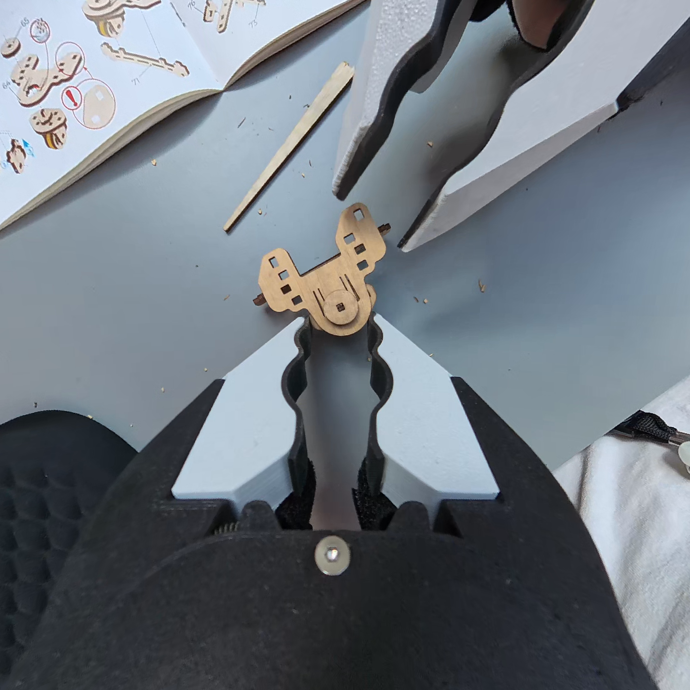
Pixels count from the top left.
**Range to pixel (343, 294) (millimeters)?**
128 millimeters

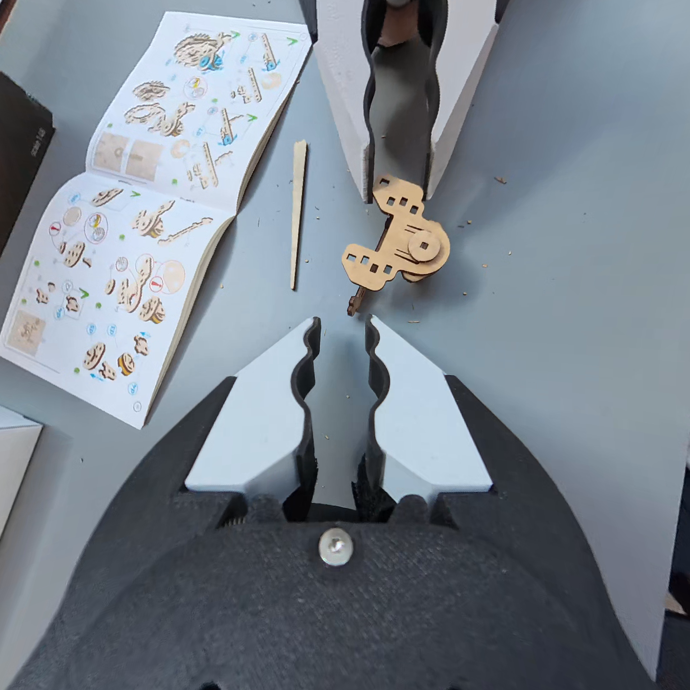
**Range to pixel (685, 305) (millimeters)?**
143 millimeters

